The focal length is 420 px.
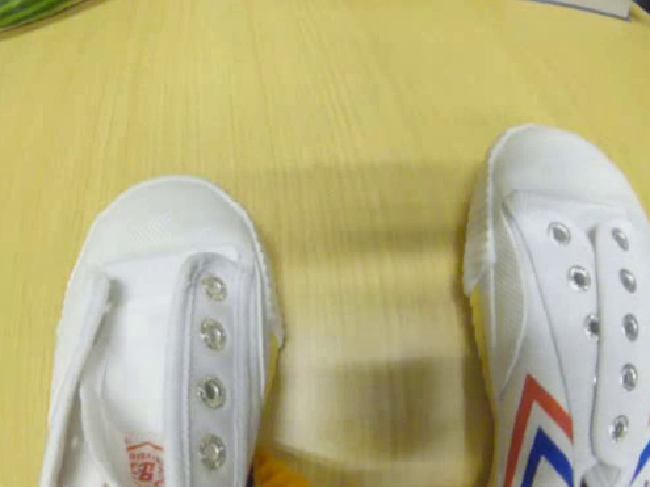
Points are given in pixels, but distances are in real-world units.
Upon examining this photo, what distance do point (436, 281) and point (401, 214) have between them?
3.7cm

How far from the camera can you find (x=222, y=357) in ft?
0.364

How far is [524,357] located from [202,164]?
173 mm

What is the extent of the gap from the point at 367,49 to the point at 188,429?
0.837ft

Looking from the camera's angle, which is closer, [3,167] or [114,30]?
[3,167]

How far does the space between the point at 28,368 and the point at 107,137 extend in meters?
0.157

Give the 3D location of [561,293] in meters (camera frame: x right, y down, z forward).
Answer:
(0.085, 0.016, 0.129)

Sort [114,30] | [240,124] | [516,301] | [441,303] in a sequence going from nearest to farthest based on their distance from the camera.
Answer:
[516,301] < [441,303] < [240,124] < [114,30]

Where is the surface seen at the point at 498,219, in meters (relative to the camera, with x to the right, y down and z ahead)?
(0.068, -0.012, 0.154)

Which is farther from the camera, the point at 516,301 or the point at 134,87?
the point at 134,87

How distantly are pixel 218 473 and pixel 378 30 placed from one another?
0.960 feet

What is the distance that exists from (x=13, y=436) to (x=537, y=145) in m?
0.281

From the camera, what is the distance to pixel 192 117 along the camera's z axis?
0.220 m

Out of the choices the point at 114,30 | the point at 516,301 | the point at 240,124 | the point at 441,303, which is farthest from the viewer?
the point at 114,30

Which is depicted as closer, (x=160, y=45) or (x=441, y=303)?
(x=441, y=303)

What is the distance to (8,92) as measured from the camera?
0.849ft

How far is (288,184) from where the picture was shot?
195 mm

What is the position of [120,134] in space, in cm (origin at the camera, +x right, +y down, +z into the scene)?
(-11.4, -7.6, 21.8)

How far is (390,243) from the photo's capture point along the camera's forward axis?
0.180 metres

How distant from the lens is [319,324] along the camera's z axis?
165mm

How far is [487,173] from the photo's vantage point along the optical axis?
164mm

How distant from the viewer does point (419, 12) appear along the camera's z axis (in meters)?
0.266

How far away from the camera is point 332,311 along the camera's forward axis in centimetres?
16.7
